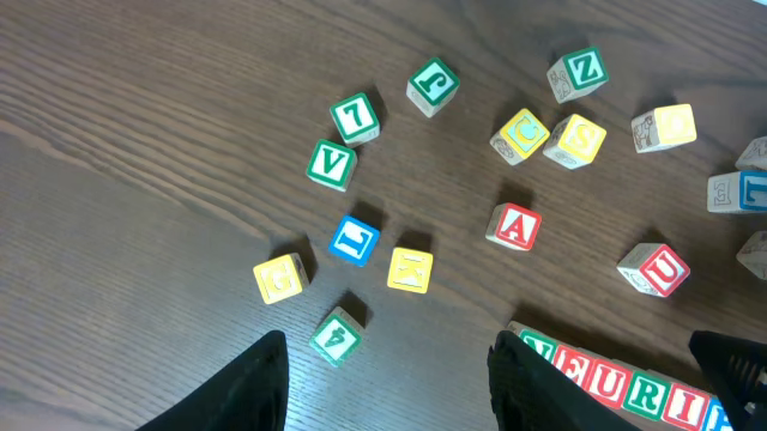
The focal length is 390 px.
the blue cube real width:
3.2 centimeters
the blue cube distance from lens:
29.3 centimeters
